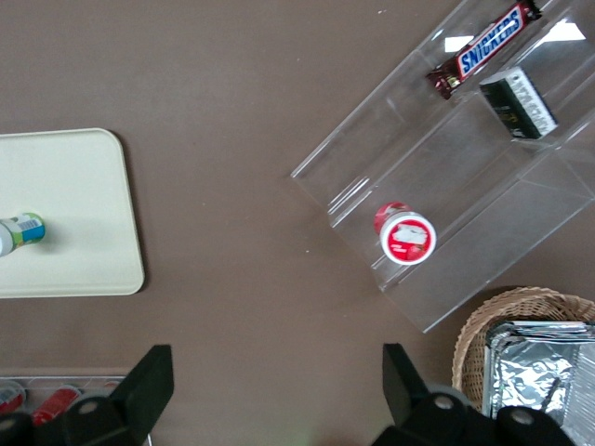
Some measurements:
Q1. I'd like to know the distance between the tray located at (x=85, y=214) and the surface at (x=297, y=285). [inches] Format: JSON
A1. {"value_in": 14.1}

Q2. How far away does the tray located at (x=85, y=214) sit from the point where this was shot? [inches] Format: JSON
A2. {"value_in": 22.3}

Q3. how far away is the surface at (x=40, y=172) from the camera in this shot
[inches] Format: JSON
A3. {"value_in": 21.8}

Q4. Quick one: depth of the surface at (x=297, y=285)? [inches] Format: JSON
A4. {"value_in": 22.5}

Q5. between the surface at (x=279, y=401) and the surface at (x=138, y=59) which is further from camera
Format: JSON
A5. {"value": "surface at (x=279, y=401)"}

